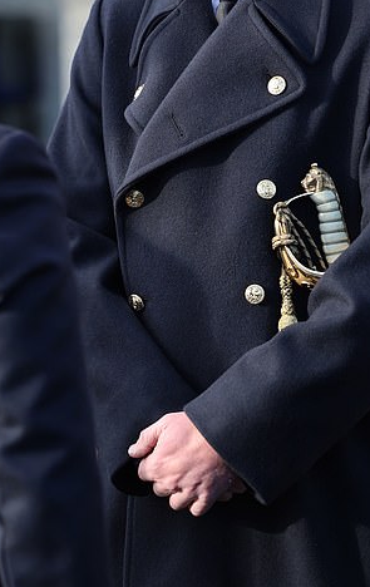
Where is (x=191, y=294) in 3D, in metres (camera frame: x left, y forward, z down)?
(-0.01, 3.29, 0.00)

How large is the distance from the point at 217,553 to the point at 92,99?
34.7 inches

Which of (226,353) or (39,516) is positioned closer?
(39,516)

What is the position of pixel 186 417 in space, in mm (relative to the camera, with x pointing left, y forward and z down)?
(-2, 3140, 206)

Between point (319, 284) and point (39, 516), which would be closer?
point (39, 516)

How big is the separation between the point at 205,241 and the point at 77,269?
0.86 feet

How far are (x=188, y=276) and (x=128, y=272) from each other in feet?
0.40

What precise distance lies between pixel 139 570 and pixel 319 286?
611 mm

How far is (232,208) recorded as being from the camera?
327 centimetres

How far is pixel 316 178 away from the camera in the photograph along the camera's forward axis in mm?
3213

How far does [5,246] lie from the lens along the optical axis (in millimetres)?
2326

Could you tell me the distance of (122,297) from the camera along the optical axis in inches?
132

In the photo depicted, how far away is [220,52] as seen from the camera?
3.33 meters

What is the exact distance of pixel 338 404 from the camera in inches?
122

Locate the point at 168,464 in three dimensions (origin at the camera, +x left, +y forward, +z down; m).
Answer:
(0.03, 3.14, 0.29)

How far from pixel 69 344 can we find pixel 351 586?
1.03m

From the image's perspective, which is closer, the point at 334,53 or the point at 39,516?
the point at 39,516

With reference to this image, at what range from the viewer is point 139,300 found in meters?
3.34

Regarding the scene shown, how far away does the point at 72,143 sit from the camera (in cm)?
350

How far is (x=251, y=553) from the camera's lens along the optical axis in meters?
3.25

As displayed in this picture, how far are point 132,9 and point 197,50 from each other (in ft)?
0.72
